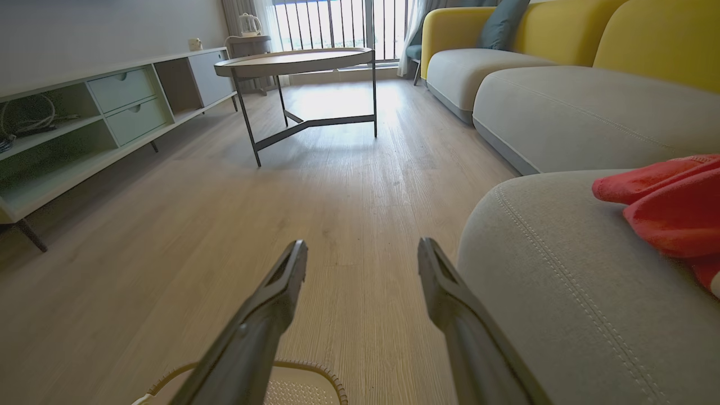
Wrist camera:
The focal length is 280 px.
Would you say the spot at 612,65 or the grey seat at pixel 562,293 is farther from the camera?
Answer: The spot at 612,65 is farther.
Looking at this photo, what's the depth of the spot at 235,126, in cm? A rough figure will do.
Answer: Around 199 centimetres.
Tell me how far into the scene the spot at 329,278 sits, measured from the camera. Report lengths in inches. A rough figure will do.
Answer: The camera is 29 inches from the spot at 329,278.
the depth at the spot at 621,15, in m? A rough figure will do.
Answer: 1.14 metres, roughly.
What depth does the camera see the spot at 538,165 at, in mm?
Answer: Looks like 908 millimetres.
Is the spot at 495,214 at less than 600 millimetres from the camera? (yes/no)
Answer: Yes.
